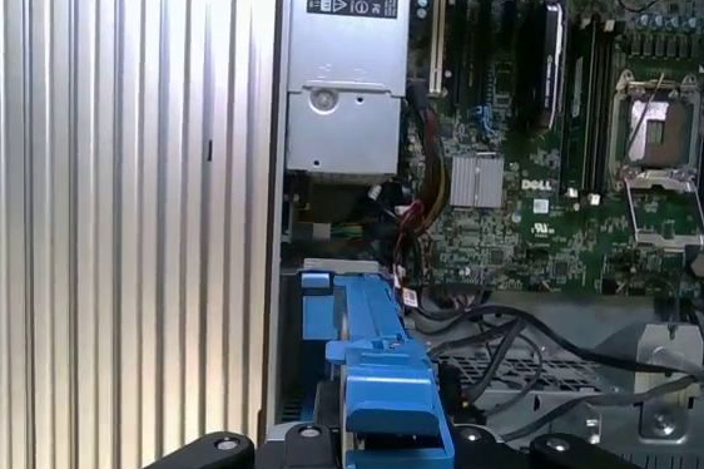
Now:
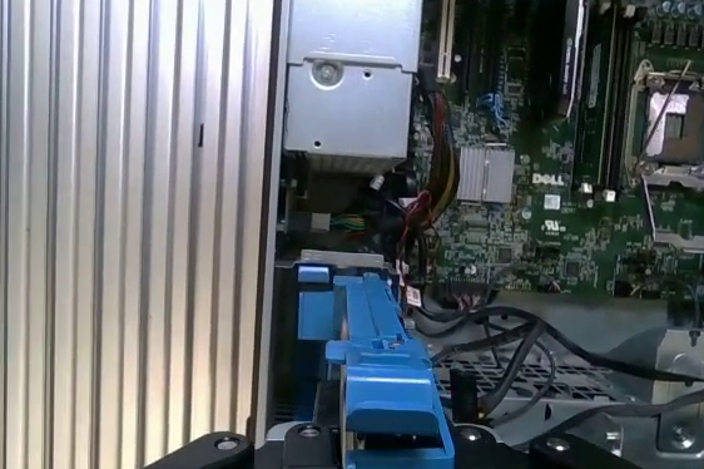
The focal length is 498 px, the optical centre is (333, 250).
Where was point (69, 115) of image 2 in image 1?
[87, 134]
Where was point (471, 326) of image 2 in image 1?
[466, 324]
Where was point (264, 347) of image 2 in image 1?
[272, 347]
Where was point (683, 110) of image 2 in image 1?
[663, 117]
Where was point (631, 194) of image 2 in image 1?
[616, 197]
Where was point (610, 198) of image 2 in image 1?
[595, 202]
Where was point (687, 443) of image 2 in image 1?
[668, 430]
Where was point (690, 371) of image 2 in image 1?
[669, 363]
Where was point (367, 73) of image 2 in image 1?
[360, 98]
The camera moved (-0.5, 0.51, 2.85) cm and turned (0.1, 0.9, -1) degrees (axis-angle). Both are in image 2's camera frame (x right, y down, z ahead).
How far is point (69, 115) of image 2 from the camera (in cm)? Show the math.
Match in image 1: (87, 134)
Lens distortion: small
With the camera's turn undone = (87, 134) rotated by (-0.1, -0.9, 1) degrees = (79, 130)
Parallax in y = 130 - 115 = 15 px
Pixels from centre = 130 - 250 = -120 px
Depth = (focal length × move down - pixels from centre × move ahead) / parallax = (498 × 0.51 - (-120) × 2.85) / 15 = (253.98 - (-342)) / 15 = 595.98 / 15 = 39.7 cm
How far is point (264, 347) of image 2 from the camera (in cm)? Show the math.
Match in image 1: (272, 347)
Lens distortion: small
With the camera's turn undone = (272, 347) rotated by (-0.1, -0.9, 1) degrees = (262, 347)
Parallax in x = 262 - 264 = -2 px, too small to triangulate
Depth by eye ≈ 25.8 cm
